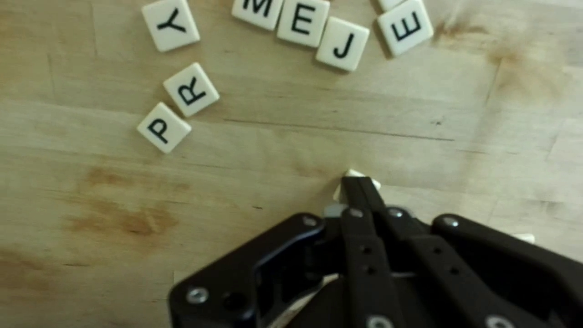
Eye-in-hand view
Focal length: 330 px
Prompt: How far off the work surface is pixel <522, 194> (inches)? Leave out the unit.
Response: 0.0

